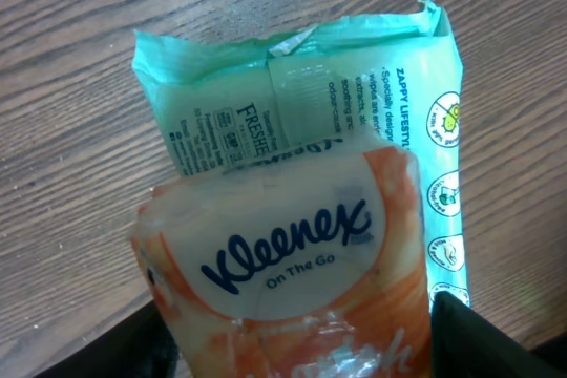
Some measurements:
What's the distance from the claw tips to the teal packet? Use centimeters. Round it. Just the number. 6
